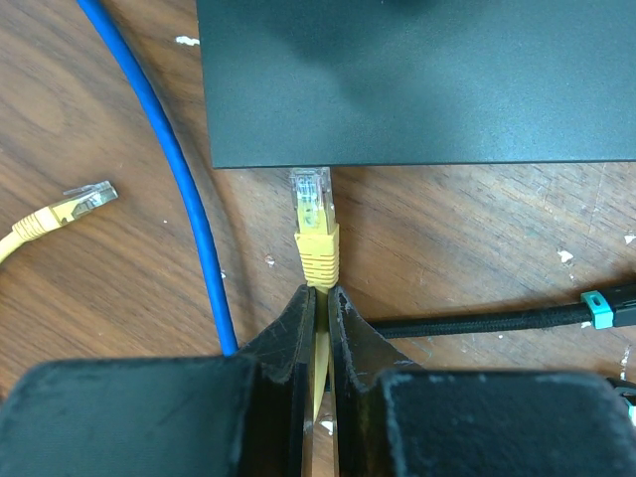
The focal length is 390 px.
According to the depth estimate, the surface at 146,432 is 1.2 inches from the camera.
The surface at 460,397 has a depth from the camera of 1.3 inches.
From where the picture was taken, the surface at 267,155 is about 4.2 inches away.
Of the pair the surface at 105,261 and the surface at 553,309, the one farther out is the surface at 105,261.
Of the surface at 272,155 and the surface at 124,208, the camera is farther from the surface at 124,208.
